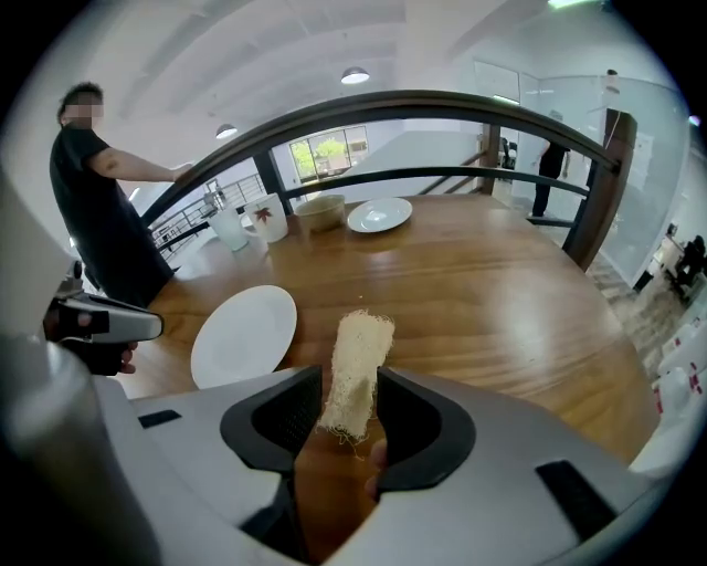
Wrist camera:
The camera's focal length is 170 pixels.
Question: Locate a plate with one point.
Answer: column 245, row 333

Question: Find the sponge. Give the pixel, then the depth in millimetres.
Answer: column 359, row 347, 120 millimeters

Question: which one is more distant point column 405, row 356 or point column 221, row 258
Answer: point column 221, row 258

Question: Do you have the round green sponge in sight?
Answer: no

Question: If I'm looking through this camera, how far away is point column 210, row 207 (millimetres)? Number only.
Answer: 3150

